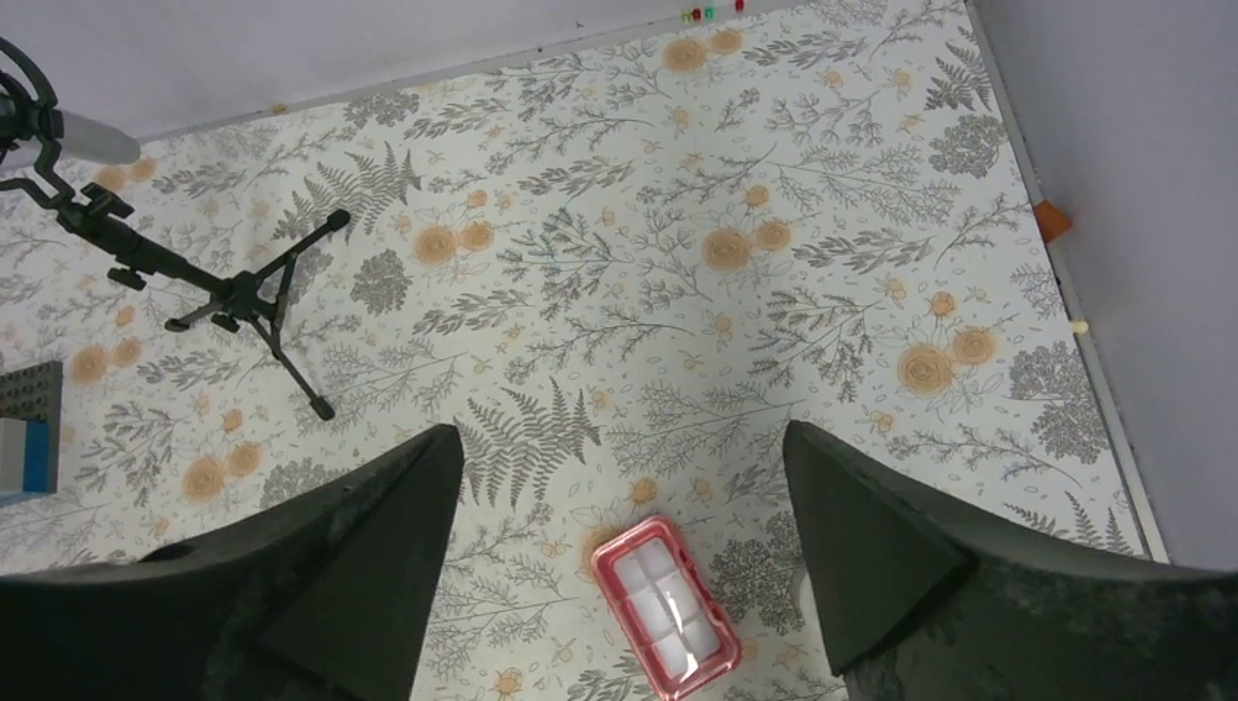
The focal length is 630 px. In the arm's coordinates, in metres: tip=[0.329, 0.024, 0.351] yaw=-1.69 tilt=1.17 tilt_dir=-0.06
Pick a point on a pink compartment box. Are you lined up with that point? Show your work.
Pink compartment box: at (672, 619)
Spot straight below the gripper: (700, 509)
Offset right in the image ≈ -0.024 m
Offset up in the image ≈ -0.079 m
Image right, in the arm's axes = (cos(yaw), sin(yaw)) = (cos(-1.69), sin(-1.69)) = (-0.119, -0.993)
Image up, in the arm's axes = (-sin(yaw), cos(yaw)) = (0.993, -0.119)
Move = offset right × image right + offset up × image up = -0.024 × (-0.119, -0.993) + (-0.079) × (0.993, -0.119) = (-0.076, 0.033) m
Target = tip + move = (0.329, 0.024) + (-0.076, 0.033) = (0.253, 0.057) m
Distance to move = √((-0.076)² + 0.033²) = 0.083 m
Lined up (within 0.02 m)? 0.083 ≥ 0.02, so no
